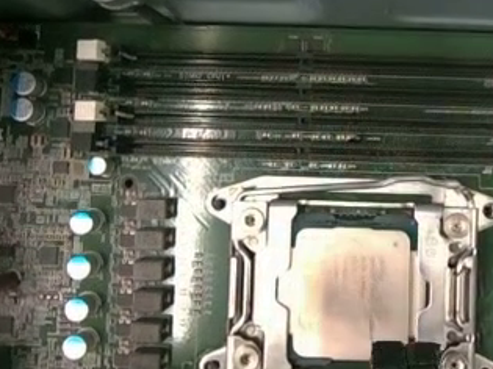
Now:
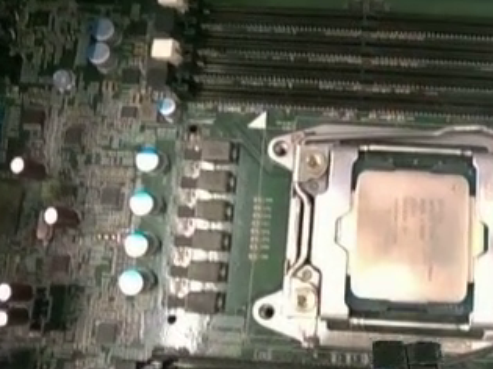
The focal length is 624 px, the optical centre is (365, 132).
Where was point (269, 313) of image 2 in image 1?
[216, 368]
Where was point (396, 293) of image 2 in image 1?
[338, 349]
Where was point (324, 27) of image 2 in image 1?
[260, 70]
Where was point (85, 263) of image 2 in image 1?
[29, 323]
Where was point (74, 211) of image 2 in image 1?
[13, 272]
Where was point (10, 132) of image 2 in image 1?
out of view
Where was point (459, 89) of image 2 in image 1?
[402, 134]
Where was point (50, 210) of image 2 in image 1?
out of view
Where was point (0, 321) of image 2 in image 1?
out of view
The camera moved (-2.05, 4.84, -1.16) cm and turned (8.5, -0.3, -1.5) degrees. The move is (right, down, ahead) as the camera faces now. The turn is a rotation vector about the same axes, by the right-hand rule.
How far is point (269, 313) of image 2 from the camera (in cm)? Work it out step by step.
In image 1: (216, 368)
Lens distortion: small
Without the rotation = (216, 368) rotated by (-8.5, 0.3, 1.5) degrees = (201, 476)
Shift in y = 476 - 313 = 163 px
Pixels from centre = 476 - 132 = 344 px
Depth = (focal length · move down - pixels from centre · move ahead) / shift = (624 · 4.84 - 344 · (-1.16)) / 163 = (3020.16 - (-399.04)) / 163 = 3419.2 / 163 = 21.0 cm
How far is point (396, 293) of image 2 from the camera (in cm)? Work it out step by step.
In image 1: (338, 349)
Lens distortion: small
Without the rotation = (338, 349) rotated by (-8.5, 0.3, 1.5) degrees = (332, 458)
Shift in y = 458 - 293 = 165 px
Pixels from centre = 458 - 132 = 326 px
Depth = (focal length · move down - pixels from centre · move ahead) / shift = (624 · 4.84 - 326 · (-1.16)) / 165 = (3020.16 - (-378.16)) / 165 = 3398.32 / 165 = 20.6 cm
